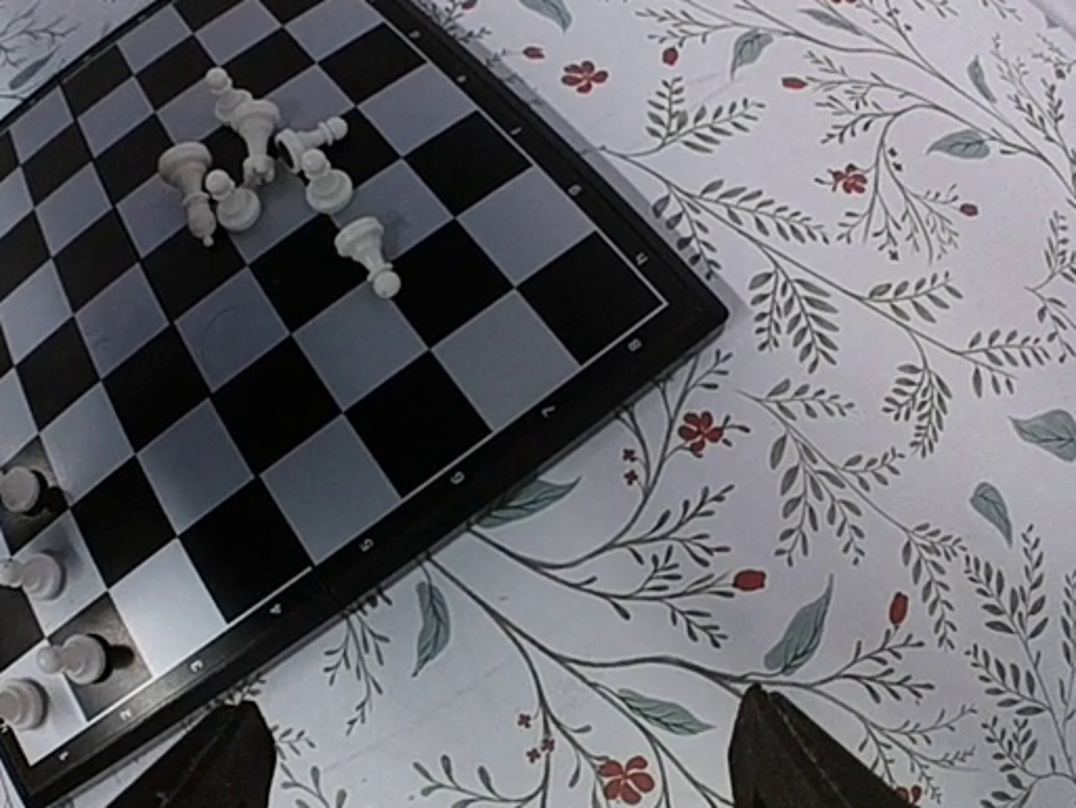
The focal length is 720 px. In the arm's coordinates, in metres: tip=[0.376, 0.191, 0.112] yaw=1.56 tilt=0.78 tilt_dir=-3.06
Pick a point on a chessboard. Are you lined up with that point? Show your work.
Chessboard: pixel (254, 433)
Going straight down, the gripper lands at: (530, 677)
Offset right in the picture ≈ -0.081 m
Offset up in the picture ≈ 0.072 m
Picture right, in the arm's axes = (cos(yaw), sin(yaw)) = (cos(1.56), sin(1.56)) = (0.011, 1.000)
Picture up, in the arm's axes = (-sin(yaw), cos(yaw)) = (-1.000, 0.011)
Move = offset right · picture right + offset up · picture up = -0.081 · (0.011, 1.000) + 0.072 · (-1.000, 0.011) = (-0.073, -0.080) m
Goal = tip + move = (0.376, 0.191) + (-0.073, -0.080) = (0.303, 0.111) m
Distance to move = √((-0.073)² + (-0.080)²) = 0.108 m
Lined up (within 0.02 m)? 0.108 ≥ 0.02, so no
